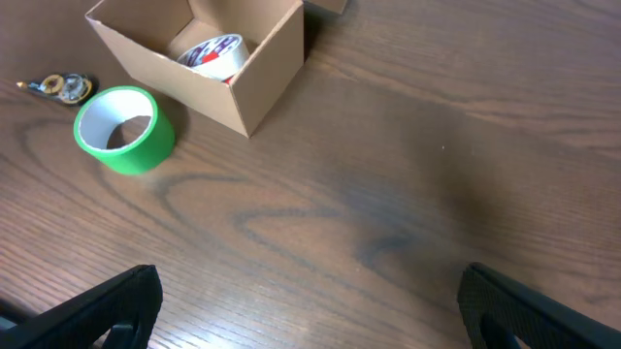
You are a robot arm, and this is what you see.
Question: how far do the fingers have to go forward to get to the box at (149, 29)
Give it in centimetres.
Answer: 36.6 centimetres

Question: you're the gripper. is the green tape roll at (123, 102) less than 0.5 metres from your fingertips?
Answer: Yes

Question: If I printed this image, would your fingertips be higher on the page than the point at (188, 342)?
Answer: Yes

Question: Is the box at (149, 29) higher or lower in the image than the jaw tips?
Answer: Higher

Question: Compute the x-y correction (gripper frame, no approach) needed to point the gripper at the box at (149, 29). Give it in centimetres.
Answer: Left: 20.4 centimetres and up: 7.3 centimetres

